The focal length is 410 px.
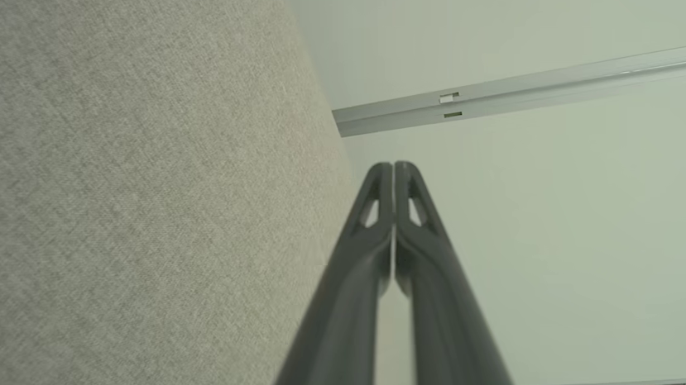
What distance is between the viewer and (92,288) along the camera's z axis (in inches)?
6.33

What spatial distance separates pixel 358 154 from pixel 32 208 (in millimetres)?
702

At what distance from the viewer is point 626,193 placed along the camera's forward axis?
27.04 inches

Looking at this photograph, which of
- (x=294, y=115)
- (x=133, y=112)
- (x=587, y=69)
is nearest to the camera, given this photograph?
(x=133, y=112)

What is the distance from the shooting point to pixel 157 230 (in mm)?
190

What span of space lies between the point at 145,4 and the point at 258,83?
0.100 metres

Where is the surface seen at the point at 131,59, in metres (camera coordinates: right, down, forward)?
(-0.094, -0.059, 0.182)

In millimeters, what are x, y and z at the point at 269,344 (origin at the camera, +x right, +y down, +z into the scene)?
(-45, 94, 264)

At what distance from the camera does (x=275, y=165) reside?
293mm

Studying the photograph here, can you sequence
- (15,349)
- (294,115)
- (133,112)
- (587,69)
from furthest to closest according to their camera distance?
(587,69)
(294,115)
(133,112)
(15,349)

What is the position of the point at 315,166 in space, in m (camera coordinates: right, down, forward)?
(-0.023, -0.024, 0.362)

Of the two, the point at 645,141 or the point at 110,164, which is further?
the point at 645,141

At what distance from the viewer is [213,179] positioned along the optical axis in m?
0.228

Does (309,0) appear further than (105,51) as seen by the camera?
Yes

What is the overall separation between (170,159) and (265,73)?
4.82 inches

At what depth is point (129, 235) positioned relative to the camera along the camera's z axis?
0.176 m

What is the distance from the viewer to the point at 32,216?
142 mm

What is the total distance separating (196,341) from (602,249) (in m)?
0.822

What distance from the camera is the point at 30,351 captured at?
0.140 meters

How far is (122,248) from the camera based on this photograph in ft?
0.568

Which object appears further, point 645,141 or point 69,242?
point 645,141

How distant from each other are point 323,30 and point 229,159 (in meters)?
0.505

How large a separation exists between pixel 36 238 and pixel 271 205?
5.91 inches
